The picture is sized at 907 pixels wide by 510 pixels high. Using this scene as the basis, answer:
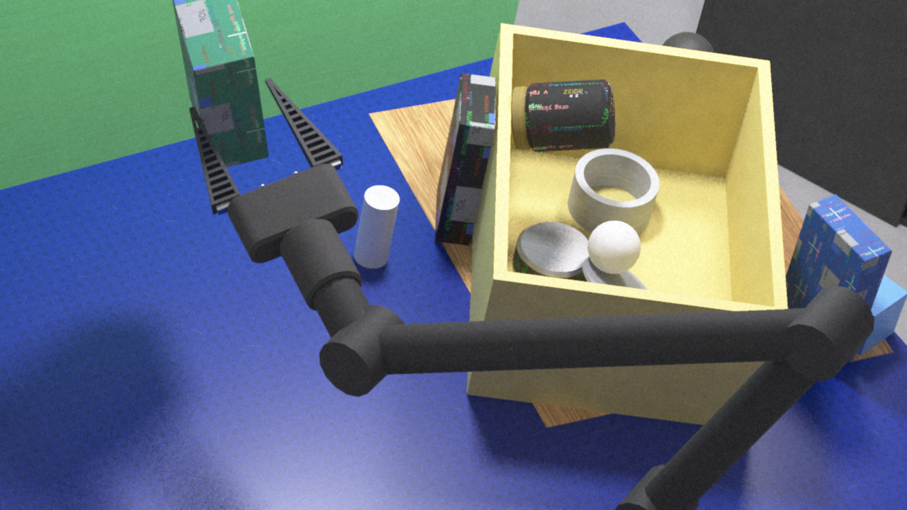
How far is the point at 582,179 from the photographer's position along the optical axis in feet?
10.615

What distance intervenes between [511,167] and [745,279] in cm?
31.9

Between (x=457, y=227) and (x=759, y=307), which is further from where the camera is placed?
(x=457, y=227)

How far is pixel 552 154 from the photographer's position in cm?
333.1

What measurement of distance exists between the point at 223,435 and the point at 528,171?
1.788ft

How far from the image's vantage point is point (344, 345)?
264.2cm

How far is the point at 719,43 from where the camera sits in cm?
472.6

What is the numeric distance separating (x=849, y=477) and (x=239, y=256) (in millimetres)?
686

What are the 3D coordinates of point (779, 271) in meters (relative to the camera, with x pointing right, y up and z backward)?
(0.332, -0.017, -3.002)

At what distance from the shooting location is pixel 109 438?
2930 millimetres

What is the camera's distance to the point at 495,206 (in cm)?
300.7

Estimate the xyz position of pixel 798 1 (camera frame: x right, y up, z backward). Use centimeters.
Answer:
(53.8, 39.6, -459.1)

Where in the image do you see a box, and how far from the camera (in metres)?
(465, 159), 3.117 metres

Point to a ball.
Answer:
(613, 247)

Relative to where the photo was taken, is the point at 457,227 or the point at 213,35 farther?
the point at 457,227

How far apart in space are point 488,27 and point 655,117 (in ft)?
1.710

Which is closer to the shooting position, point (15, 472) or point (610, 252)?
point (15, 472)

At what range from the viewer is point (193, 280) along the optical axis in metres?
3.105

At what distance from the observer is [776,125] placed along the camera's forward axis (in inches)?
187.13
